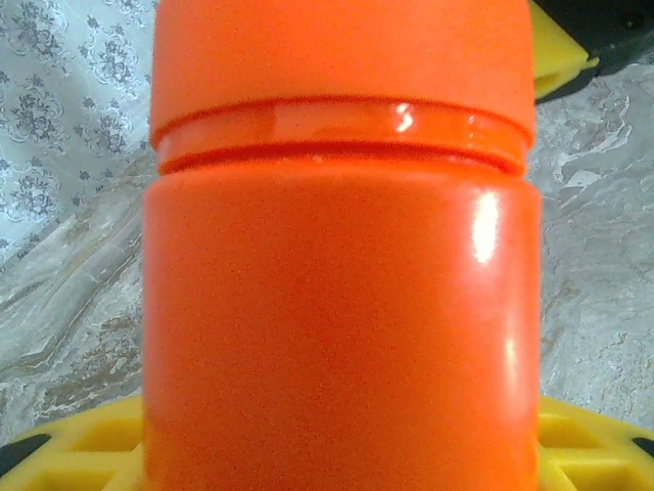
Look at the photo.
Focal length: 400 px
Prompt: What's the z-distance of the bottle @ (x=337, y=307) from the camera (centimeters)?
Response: 4.5 centimeters

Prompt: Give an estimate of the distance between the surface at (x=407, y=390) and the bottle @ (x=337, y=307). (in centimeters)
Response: 1.2 centimeters

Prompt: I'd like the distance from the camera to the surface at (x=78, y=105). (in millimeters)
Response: 461 millimeters

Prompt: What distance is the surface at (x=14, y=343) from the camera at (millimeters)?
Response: 370 millimeters

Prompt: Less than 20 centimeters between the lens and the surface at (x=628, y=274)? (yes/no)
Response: no

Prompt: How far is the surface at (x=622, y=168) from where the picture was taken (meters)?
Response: 0.390 meters

